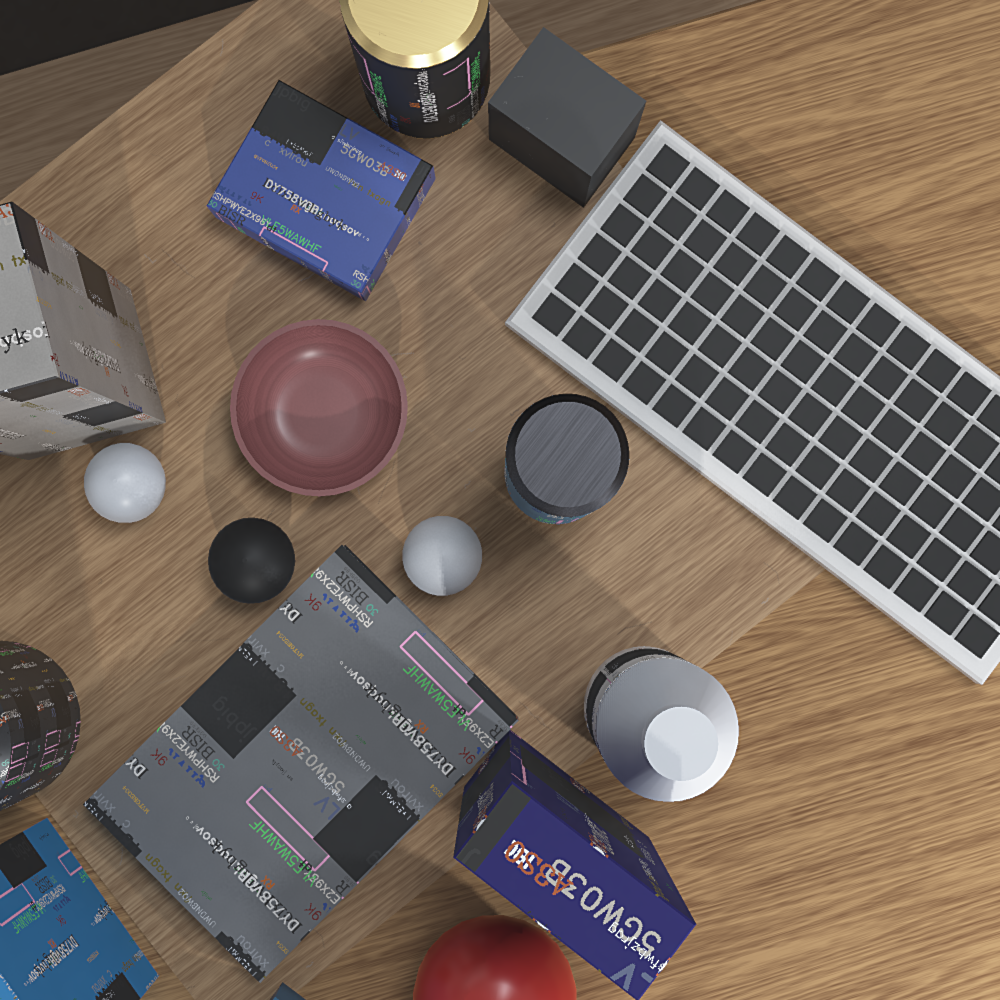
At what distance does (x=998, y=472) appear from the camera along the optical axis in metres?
0.771

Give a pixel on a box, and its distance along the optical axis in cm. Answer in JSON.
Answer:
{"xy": [322, 190], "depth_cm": 76.5}

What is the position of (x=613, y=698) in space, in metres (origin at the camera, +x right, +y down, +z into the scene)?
(0.049, 0.086, 0.669)

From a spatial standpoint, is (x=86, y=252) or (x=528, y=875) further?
(x=86, y=252)

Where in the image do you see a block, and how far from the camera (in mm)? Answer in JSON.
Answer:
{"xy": [564, 117], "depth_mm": 730}

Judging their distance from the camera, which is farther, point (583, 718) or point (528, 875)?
point (583, 718)

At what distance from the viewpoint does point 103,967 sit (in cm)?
72.2

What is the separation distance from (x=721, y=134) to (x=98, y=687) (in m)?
0.427

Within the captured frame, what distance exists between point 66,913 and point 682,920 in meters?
0.306

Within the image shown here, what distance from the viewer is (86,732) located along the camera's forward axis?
0.783 meters

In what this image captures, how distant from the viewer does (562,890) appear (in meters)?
0.592

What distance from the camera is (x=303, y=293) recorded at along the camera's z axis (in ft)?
2.597

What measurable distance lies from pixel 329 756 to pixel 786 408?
287 millimetres

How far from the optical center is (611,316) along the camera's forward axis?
2.540 ft

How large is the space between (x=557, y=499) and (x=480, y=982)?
0.232 meters

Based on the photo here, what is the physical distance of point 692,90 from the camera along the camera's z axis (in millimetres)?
797

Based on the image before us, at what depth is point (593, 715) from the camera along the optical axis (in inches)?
27.80

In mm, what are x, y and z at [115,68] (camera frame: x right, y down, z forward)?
(-354, -397, 1417)
